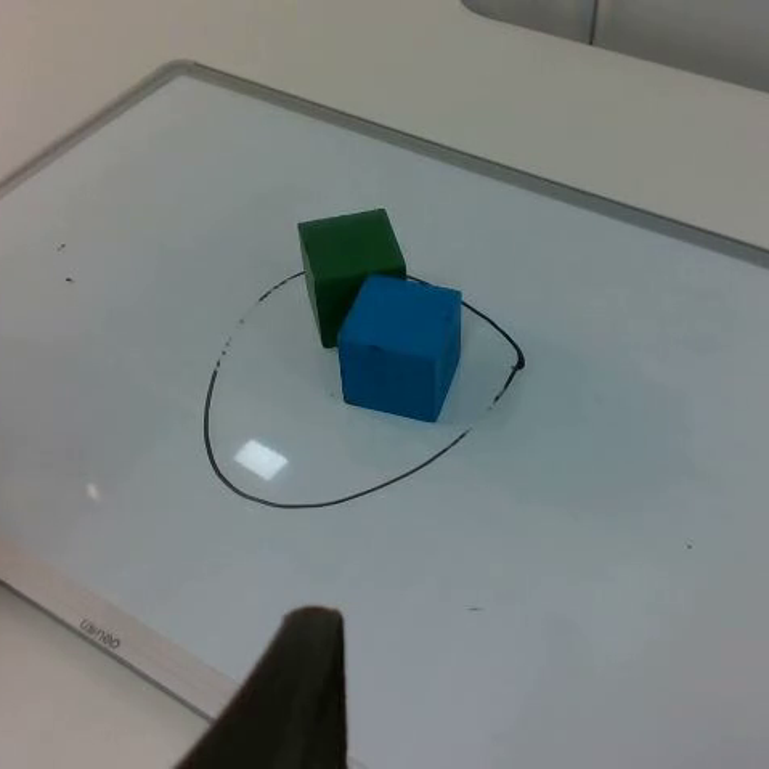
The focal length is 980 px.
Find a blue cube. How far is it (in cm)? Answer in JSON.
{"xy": [398, 342], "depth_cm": 46.2}
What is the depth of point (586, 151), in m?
0.637
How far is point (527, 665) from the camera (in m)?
0.407
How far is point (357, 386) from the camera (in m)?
0.488
